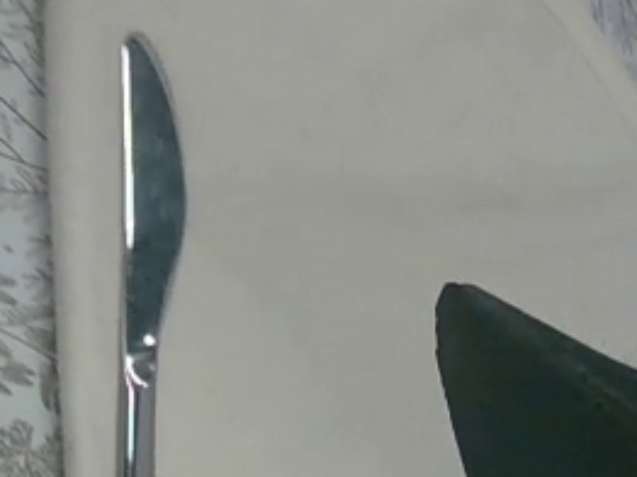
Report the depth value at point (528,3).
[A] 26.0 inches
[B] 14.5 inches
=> [B]
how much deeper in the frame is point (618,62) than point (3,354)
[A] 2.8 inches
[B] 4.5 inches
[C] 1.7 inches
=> [B]
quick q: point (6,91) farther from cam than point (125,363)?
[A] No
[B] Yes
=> [A]
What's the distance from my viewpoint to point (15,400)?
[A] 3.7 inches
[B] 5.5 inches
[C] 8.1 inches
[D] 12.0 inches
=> [D]
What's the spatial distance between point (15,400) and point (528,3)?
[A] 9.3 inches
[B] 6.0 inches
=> [A]
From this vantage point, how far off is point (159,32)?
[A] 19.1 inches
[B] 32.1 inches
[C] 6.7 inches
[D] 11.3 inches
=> [D]
